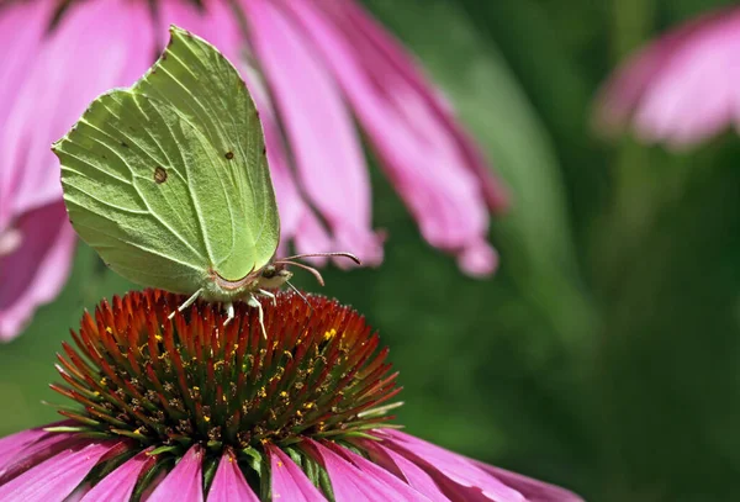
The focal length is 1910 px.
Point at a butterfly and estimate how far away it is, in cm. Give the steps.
Location: (180, 181)
Edge pixels: (136, 83), (262, 325)
Size in pixels = sqrt((262 - 136)^2 + (325 - 83)^2) = 273 px
Physical size ≈ 3.1 cm
Depth = focal length * physical size / size in pixels = 1910 * 3.1 / 273 = 21.7 cm
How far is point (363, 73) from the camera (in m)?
0.28
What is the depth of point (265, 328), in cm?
21.2
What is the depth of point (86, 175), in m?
0.22
